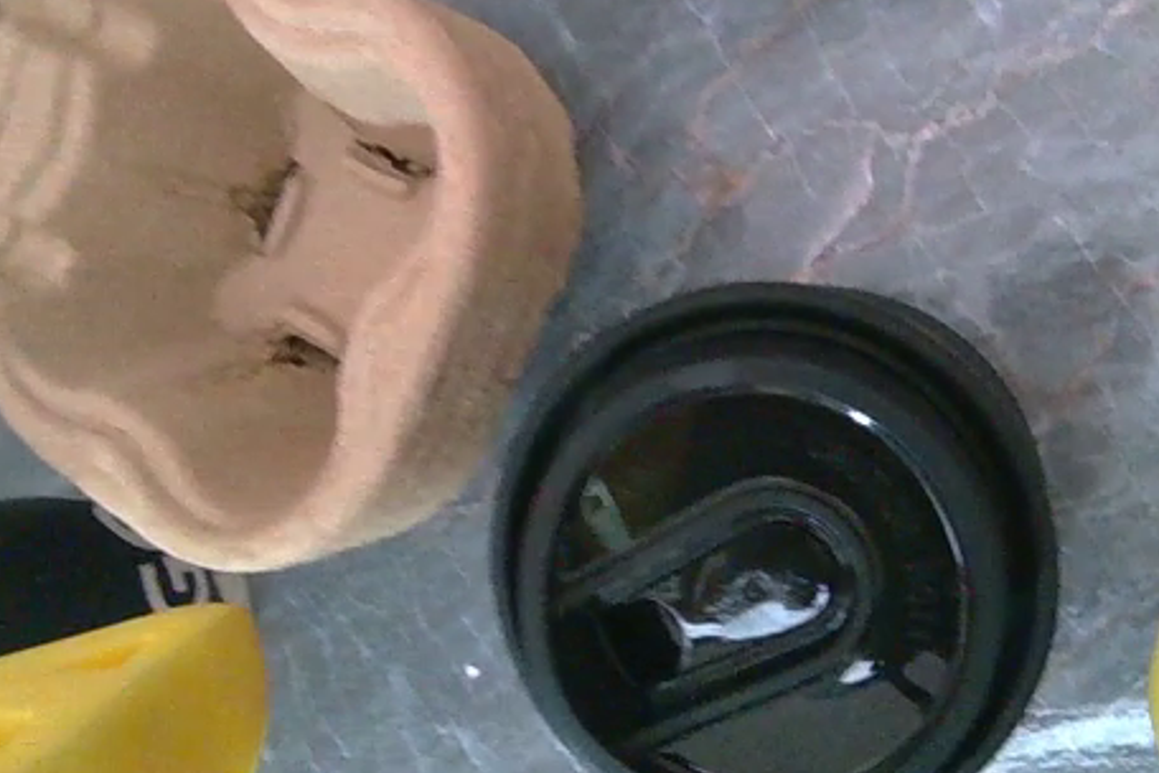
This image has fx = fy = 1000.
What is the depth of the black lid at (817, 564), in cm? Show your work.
Real span ~ 8.5 cm
Opposite edges: (496, 564), (1056, 564)
Apparent span = 1056 - 496 = 560 px
Depth = focal length * real span / apparent span = 1000 * 8.5 / 560 = 15.2 cm
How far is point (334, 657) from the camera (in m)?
0.242
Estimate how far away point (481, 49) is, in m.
0.165
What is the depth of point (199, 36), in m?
0.192
